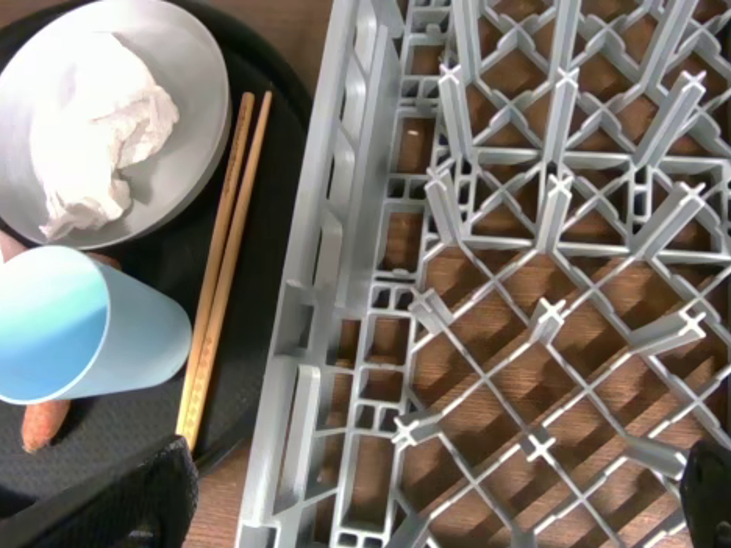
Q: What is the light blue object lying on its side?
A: It is a cup.
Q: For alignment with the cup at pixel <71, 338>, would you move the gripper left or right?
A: left
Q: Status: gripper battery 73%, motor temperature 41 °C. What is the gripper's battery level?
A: 73%
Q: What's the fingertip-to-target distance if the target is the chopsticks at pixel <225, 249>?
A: about 27.9 centimetres
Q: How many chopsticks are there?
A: There are two chopsticks.
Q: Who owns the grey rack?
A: The photo can't show who owns the rack.
